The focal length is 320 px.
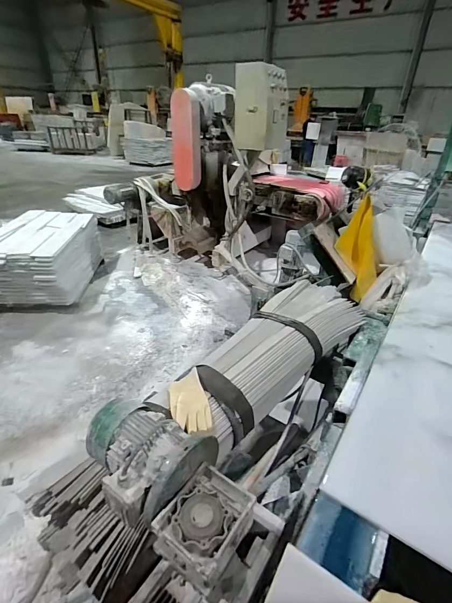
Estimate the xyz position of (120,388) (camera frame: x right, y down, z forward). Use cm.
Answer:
(-61.1, 50.4, 185.5)

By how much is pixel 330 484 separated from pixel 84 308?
2109 millimetres

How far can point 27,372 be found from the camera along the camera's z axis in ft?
6.317

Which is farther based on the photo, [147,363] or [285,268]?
[285,268]

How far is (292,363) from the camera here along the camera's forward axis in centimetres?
109.3

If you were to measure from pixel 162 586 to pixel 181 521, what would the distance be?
148 millimetres

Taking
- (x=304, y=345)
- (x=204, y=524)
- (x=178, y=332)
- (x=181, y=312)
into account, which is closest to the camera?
(x=204, y=524)

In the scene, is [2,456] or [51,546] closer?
[51,546]

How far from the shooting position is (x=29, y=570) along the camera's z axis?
1.108m

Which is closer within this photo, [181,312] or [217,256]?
[181,312]

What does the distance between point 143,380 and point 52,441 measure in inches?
21.40

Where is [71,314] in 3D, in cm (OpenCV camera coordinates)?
(-117.8, 10.1, 244.2)

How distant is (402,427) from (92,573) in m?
0.840

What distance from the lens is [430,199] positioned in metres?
2.162

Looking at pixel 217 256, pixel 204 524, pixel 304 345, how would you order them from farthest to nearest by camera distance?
pixel 217 256, pixel 304 345, pixel 204 524

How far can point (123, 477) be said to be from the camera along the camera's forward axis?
0.573 metres

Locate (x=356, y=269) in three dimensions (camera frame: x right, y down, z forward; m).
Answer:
(0.610, -0.150, 1.493)

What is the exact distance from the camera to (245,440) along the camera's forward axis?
3.967 feet

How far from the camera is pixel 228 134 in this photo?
2595 millimetres

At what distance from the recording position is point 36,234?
2.510 meters

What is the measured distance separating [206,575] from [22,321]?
7.977ft

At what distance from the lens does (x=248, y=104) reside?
234.7cm

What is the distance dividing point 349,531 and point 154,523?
0.354 m
